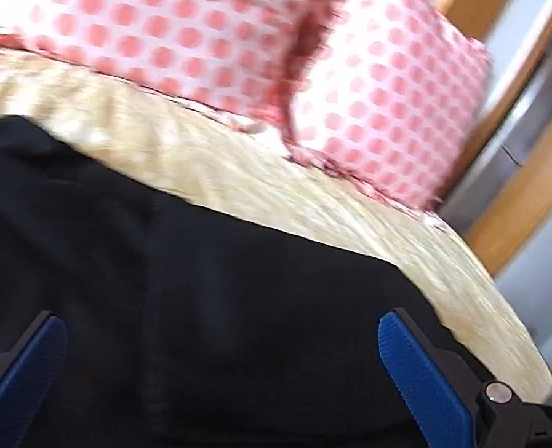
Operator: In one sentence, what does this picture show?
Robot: Blue-padded gripper fingers are near a black piece of cloth lying on a shiny golden-beige surface, with pink polka-dot cushions behind it.
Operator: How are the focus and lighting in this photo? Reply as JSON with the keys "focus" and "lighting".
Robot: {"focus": "soft and somewhat blurry", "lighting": "bright enough to see the scene, with little detail in the darkest areas"}
Operator: distance from camera to the point seen at (x=42, y=239)?
Robot: 16.9 centimeters
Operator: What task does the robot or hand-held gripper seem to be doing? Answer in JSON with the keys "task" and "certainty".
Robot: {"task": "handling a piece of fabric, perhaps folding it or picking it up", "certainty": "low, since a single photo does not show the motion"}
